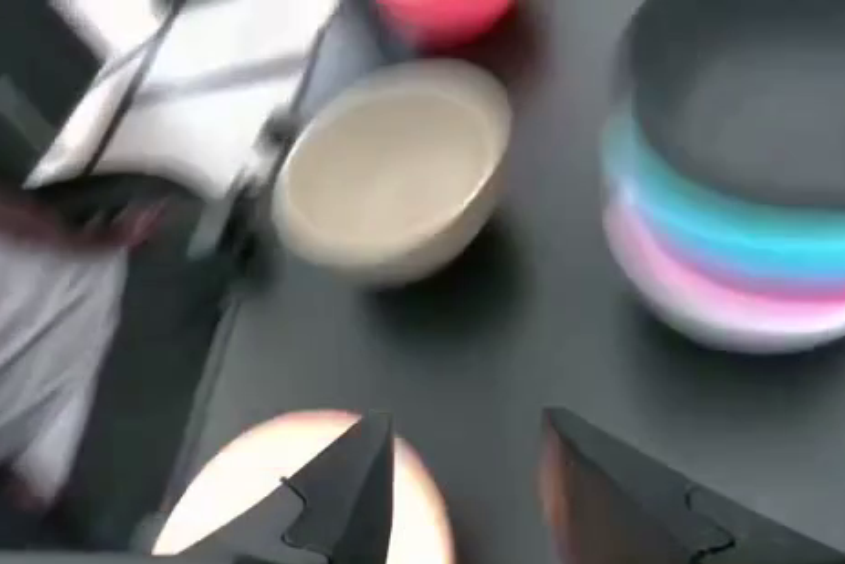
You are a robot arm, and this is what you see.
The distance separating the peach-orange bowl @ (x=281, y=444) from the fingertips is 8.3 inches.
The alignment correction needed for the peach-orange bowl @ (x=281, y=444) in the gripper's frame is 3.0 inches left and 4.2 inches down.
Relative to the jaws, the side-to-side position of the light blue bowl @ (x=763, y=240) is 4.8 inches right.
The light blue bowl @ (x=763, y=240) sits 8.7 inches from the camera.
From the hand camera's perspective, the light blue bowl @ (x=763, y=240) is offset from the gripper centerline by 0.4 inches up.
